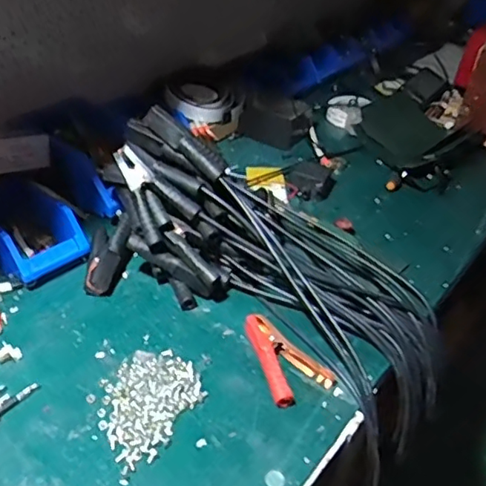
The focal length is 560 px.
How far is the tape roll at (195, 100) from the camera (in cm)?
115.3
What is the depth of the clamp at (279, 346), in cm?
74.3
